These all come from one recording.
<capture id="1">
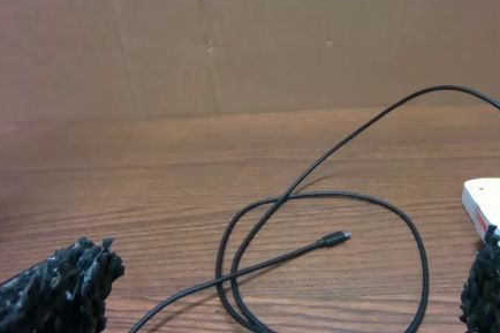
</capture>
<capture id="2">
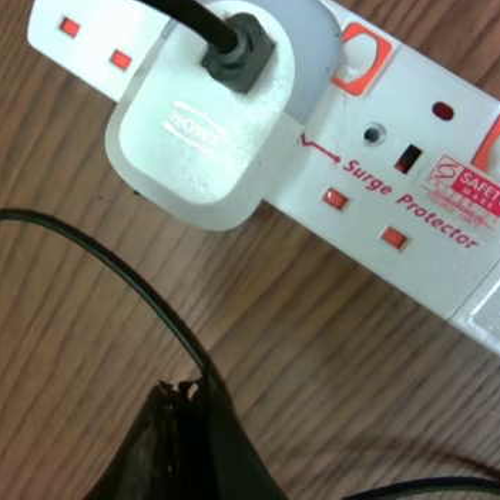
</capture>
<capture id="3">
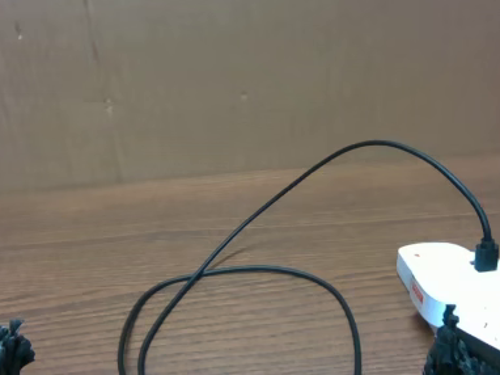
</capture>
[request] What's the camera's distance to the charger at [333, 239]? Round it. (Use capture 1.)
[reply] Roughly 35 centimetres
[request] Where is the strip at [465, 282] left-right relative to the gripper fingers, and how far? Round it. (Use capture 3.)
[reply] Right by 17 centimetres
